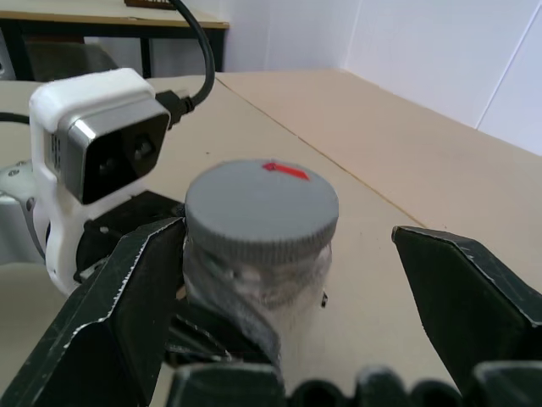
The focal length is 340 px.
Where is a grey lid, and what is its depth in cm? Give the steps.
Pixel: (257, 212)
Endpoints: (186, 207), (337, 216)
Size in the image = √((337 - 186)² + (216 - 207)²) = 151 px
Actual size ≈ 4.4 cm
Distance from the camera = focal length · actual size / size in the image = 340 · 4.4 / 151 = 9.9 cm
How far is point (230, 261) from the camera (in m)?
0.09
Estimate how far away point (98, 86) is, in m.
0.13
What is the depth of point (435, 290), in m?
0.08
